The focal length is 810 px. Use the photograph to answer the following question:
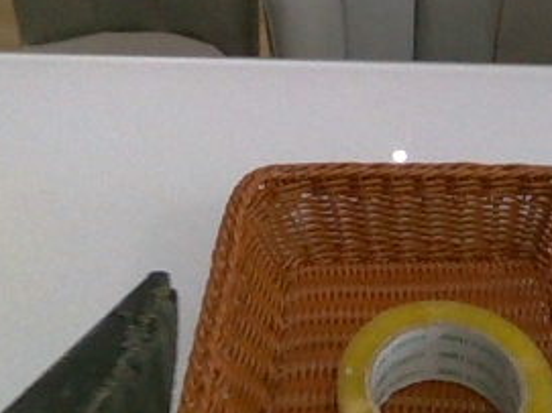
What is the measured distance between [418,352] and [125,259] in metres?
0.23

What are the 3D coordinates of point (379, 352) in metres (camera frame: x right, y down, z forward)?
(0.056, 0.078, 0.443)

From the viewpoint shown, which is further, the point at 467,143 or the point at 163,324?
the point at 467,143

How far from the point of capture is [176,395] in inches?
19.51

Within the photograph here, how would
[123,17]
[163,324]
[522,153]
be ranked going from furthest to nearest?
[123,17] > [522,153] > [163,324]

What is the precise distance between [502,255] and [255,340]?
18.2cm

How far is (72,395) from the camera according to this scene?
79 mm

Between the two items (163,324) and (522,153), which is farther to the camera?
(522,153)

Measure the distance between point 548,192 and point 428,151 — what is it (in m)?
0.17

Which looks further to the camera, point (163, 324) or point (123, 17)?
point (123, 17)

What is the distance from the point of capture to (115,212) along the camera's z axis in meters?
0.64

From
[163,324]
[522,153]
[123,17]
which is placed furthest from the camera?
[123,17]

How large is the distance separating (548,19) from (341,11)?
27.7 cm

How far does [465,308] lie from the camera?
1.509 feet

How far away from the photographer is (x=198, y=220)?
627 millimetres

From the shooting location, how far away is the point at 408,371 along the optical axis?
1.563 ft

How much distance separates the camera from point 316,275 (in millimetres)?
554

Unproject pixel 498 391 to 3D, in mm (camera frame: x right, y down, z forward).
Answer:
(125, 104, 460)

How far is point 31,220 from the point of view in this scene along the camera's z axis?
64.1 cm

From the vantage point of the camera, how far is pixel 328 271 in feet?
1.83

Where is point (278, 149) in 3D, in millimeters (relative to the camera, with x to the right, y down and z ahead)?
(2, -50, 698)

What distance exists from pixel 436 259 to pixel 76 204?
285 mm

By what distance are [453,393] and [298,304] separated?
0.374 ft
